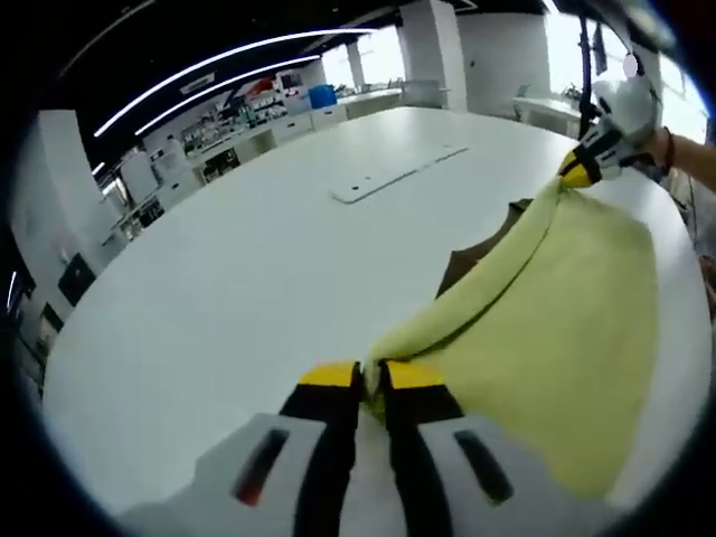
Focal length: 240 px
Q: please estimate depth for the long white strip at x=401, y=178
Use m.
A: 0.341 m
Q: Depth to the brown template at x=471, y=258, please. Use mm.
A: 191 mm
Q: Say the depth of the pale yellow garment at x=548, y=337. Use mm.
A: 123 mm
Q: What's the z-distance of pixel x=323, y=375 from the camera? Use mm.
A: 96 mm
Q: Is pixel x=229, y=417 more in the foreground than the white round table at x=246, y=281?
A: yep
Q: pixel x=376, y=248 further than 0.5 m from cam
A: nope
